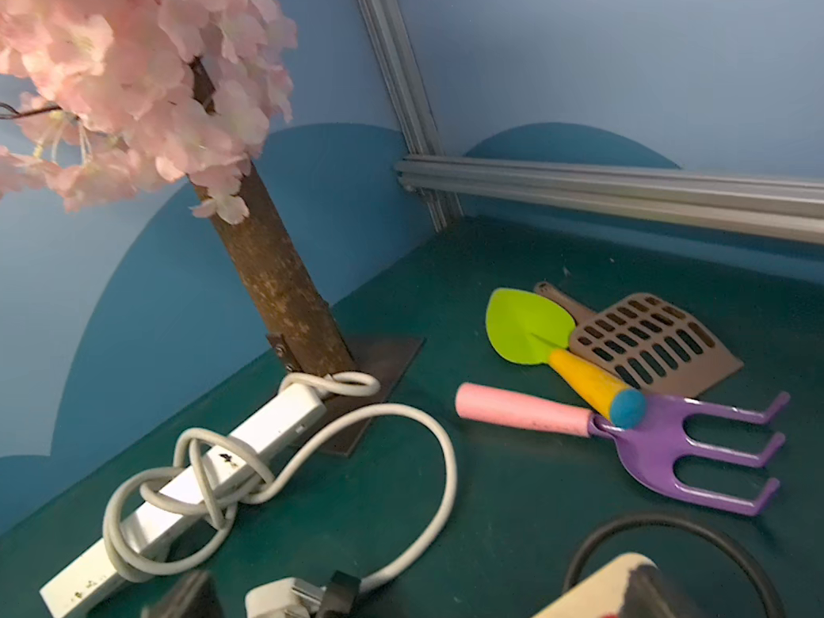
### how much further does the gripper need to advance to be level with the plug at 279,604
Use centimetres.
14.0 centimetres

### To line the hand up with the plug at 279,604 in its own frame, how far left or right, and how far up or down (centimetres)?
Left by 7.7 centimetres / down by 19.3 centimetres

